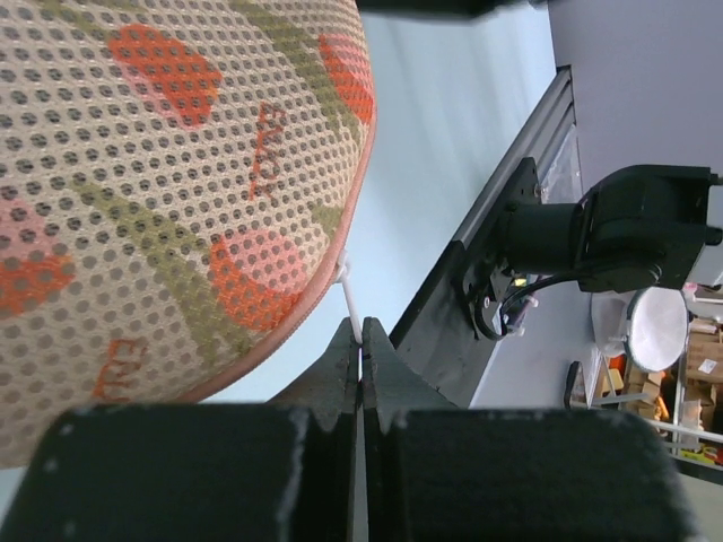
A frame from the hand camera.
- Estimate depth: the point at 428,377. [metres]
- About 0.31 metres
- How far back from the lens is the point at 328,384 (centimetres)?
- About 9 centimetres
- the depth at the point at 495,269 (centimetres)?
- About 37 centimetres
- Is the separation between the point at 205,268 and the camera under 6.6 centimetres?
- No
